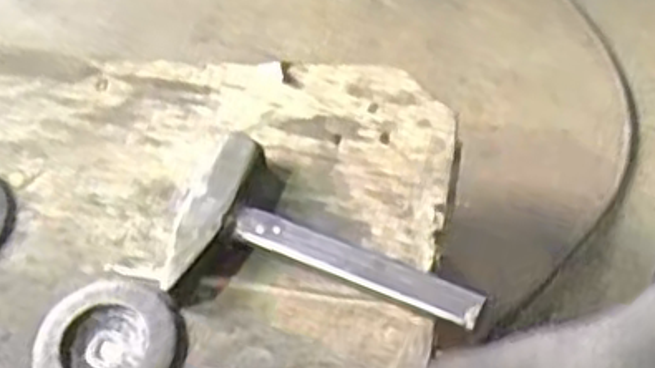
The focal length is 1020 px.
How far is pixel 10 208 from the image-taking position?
2.654ft

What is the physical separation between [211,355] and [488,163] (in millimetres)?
355

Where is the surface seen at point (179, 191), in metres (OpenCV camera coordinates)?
(-0.112, 0.006, 0.793)

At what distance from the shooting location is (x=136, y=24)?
110.9cm

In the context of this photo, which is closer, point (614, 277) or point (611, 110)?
point (614, 277)

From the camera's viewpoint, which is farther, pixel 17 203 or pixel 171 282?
pixel 17 203

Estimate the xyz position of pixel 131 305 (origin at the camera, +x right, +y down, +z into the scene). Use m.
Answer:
(-0.136, 0.085, 0.733)

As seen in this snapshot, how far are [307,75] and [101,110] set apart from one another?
17.1 cm

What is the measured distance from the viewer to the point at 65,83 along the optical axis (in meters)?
0.866

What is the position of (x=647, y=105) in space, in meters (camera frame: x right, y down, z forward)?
(0.313, -0.077, 0.980)

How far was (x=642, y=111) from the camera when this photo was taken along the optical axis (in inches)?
38.47

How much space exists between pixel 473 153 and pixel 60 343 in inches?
16.54

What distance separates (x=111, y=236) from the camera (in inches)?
30.97

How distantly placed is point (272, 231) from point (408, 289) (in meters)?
0.108

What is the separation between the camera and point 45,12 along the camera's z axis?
44.98 inches

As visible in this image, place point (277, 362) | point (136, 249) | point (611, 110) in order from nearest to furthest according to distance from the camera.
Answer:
1. point (277, 362)
2. point (136, 249)
3. point (611, 110)

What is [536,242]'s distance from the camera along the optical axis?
92.8 centimetres

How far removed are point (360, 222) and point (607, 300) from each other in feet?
0.799

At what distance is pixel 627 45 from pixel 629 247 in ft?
0.793

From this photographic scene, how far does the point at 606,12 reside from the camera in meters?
1.036

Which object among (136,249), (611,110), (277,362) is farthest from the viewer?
(611,110)

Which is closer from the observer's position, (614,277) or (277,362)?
(277,362)

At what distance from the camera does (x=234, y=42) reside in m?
1.071
